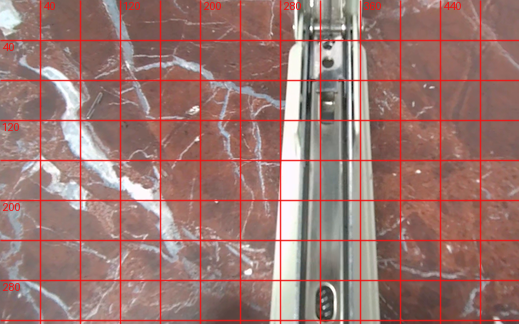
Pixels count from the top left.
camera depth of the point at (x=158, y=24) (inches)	6.8
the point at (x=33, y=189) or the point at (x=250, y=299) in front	point at (x=250, y=299)
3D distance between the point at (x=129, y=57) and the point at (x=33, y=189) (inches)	2.6
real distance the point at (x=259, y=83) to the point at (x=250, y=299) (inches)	3.2
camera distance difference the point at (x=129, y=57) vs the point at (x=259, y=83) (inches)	0.9
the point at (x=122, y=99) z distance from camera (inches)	6.5
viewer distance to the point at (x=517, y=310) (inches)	3.9
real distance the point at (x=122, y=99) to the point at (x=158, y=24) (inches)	1.5
